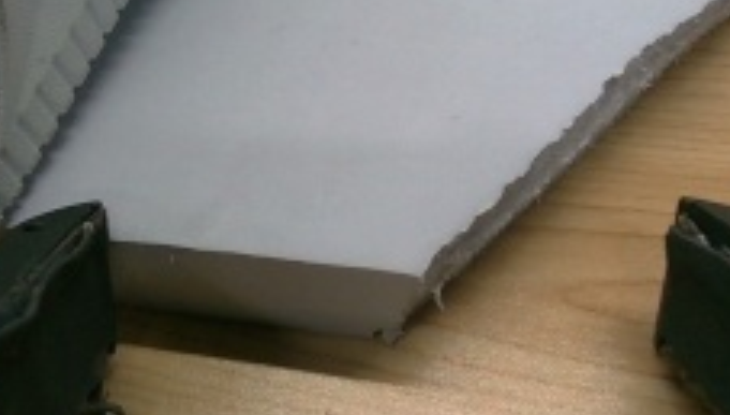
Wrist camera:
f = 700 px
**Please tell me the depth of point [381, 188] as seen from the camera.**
About 10.1 cm.

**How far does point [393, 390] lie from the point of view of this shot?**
About 10.2 cm.

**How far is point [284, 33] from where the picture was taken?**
About 12.4 cm.

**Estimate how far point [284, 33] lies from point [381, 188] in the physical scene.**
About 4.0 cm.

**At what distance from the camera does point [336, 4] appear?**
About 12.9 cm.

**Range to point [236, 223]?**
About 9.8 cm.

